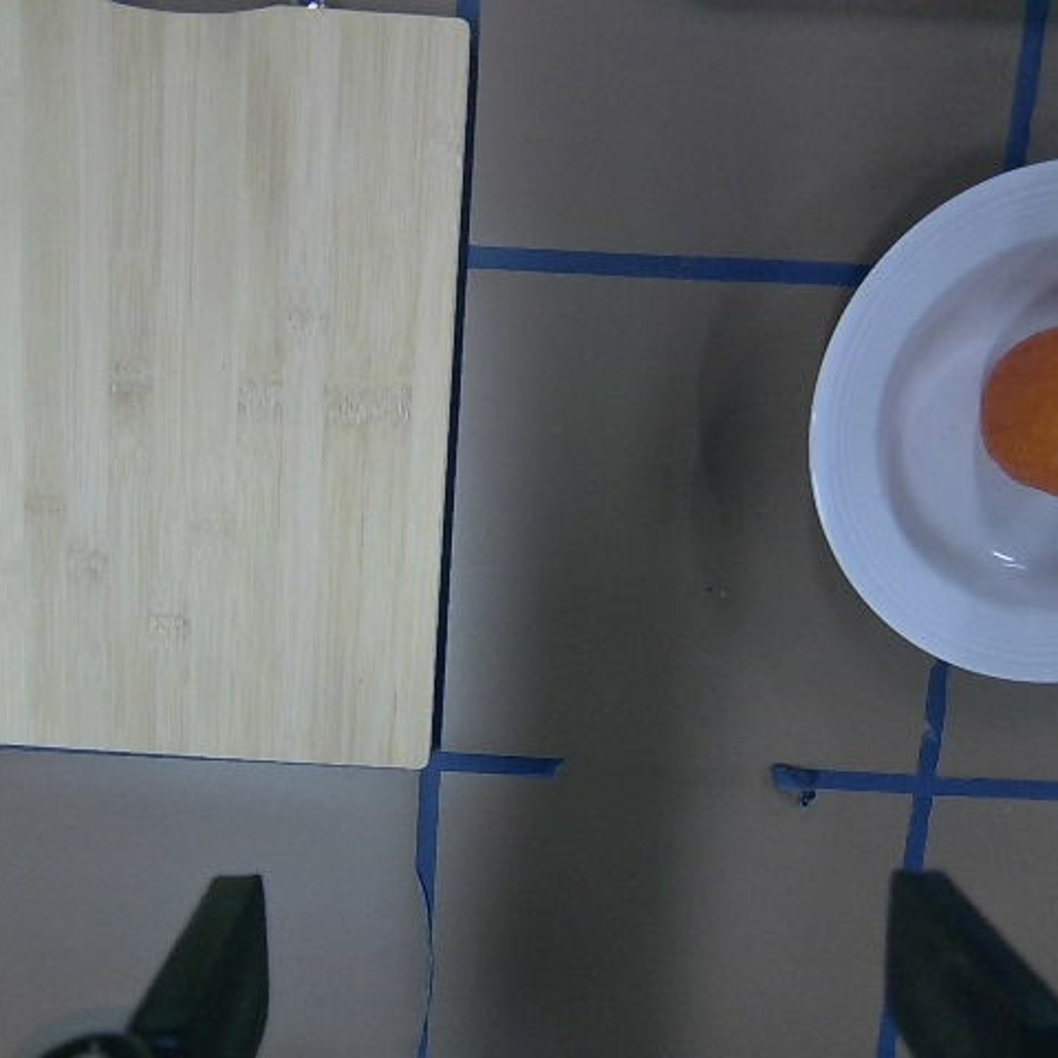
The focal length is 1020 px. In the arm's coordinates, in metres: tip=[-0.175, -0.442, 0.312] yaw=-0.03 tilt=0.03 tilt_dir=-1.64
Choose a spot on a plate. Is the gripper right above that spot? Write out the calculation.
Plate: pixel (1015, 583)
Where the gripper would land: (520, 556)
Offset right in the image ≈ 0.223 m
Offset up in the image ≈ -0.015 m
Image right, in the arm's axes = (cos(yaw), sin(yaw)) = (cos(-0.03), sin(-0.03)) = (1.000, -0.030)
Image up, in the arm's axes = (-sin(yaw), cos(yaw)) = (0.030, 1.000)
Move = offset right × image right + offset up × image up = 0.223 × (1.000, -0.030) + (-0.015) × (0.030, 1.000) = (0.223, -0.022) m
Goal = tip + move = (-0.175, -0.442) + (0.223, -0.022) = (0.048, -0.464) m
Distance to move = √(0.223² + (-0.022)²) = 0.224 m
Lined up (within 0.02 m)? 0.224 ≥ 0.02, so no
